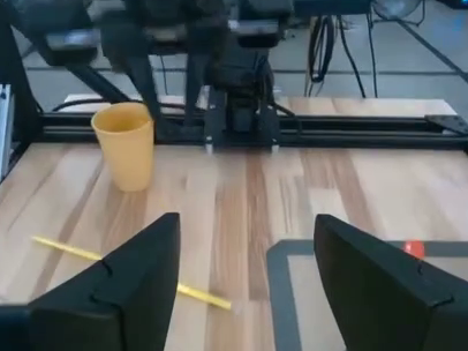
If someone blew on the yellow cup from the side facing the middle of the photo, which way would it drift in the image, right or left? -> left
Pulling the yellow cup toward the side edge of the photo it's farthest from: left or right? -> right
